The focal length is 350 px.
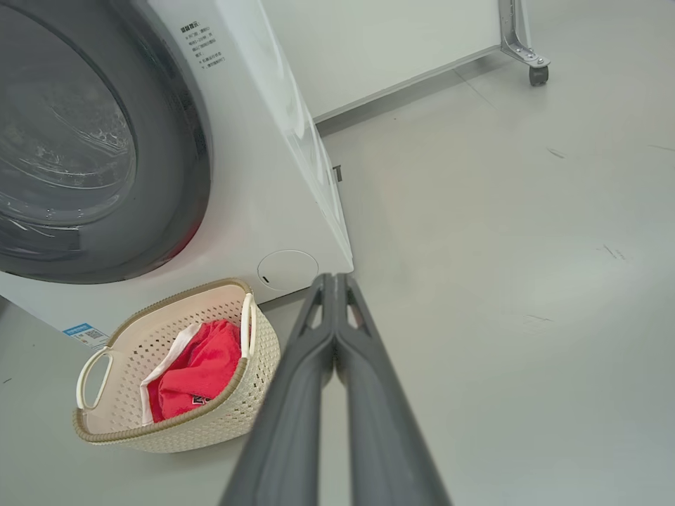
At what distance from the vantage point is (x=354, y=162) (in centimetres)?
100.4

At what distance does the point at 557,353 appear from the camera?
1.487 ft

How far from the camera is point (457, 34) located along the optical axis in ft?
3.27

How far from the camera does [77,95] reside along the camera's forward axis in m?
0.42

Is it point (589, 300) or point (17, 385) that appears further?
point (17, 385)

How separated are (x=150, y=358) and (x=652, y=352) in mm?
778

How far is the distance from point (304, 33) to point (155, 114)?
28.05 inches

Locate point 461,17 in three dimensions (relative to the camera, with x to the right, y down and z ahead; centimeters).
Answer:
(33.5, -63.9, 97.0)

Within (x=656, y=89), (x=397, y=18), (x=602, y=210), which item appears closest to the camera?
(x=602, y=210)

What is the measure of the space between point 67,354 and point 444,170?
1.07m

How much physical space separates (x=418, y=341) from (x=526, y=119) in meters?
0.64

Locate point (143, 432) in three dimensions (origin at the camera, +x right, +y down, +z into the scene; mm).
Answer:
(-256, 237, 417)

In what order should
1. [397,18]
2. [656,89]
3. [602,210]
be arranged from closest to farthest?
1. [602,210]
2. [656,89]
3. [397,18]

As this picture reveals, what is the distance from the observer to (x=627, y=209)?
0.57m

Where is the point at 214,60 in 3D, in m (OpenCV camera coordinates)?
(-0.142, -0.223, 0.401)

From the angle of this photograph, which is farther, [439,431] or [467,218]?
[467,218]

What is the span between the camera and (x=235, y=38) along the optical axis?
1.303 feet

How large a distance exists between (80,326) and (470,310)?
0.74m

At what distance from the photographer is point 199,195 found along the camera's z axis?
0.47 m

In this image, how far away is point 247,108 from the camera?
44.0cm

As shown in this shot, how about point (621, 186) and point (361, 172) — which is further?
point (361, 172)

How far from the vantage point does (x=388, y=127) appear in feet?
3.54

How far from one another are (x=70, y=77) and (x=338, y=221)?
0.47m
